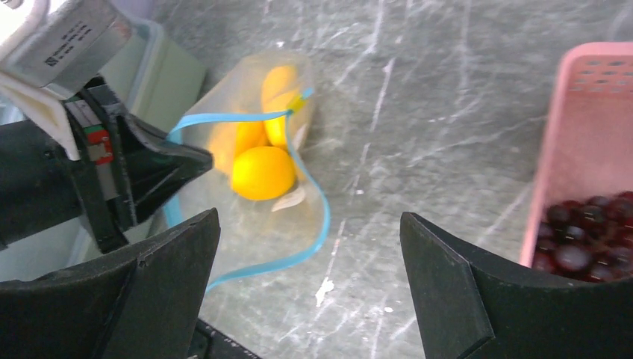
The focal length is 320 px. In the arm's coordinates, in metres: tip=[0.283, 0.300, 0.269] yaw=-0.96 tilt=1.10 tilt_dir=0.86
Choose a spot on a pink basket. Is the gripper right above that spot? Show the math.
Pink basket: pixel (585, 161)
Going straight down, the gripper lands at: (414, 227)
Offset right in the picture ≈ 0.167 m
Offset up in the picture ≈ 0.062 m
Picture right, in the arm's axes = (cos(yaw), sin(yaw)) = (cos(-0.96), sin(-0.96)) = (0.574, -0.819)
Picture up, in the arm's axes = (-sin(yaw), cos(yaw)) = (0.819, 0.574)
Move = offset right × picture right + offset up × picture up = 0.167 × (0.574, -0.819) + 0.062 × (0.819, 0.574) = (0.147, -0.101) m
New position = tip + move = (0.283, 0.300) + (0.147, -0.101) = (0.430, 0.199) m
Distance to move = √(0.147² + (-0.101)²) = 0.178 m
Lined up (within 0.02 m)? 0.178 ≥ 0.02, so no
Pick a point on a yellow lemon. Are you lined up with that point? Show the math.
Yellow lemon: pixel (262, 179)
Going straight down, the gripper lands at: (414, 227)
Offset right in the picture ≈ -0.163 m
Offset up in the picture ≈ 0.057 m
Picture right, in the arm's axes = (cos(yaw), sin(yaw)) = (cos(-0.96), sin(-0.96)) = (0.574, -0.819)
Picture up, in the arm's axes = (-sin(yaw), cos(yaw)) = (0.819, 0.574)
Move = offset right × picture right + offset up × picture up = -0.163 × (0.574, -0.819) + 0.057 × (0.819, 0.574) = (-0.047, 0.166) m
New position = tip + move = (0.283, 0.300) + (-0.047, 0.166) = (0.236, 0.466) m
Distance to move = √((-0.047)² + 0.166²) = 0.173 m
Lined up (within 0.02 m)? 0.173 ≥ 0.02, so no
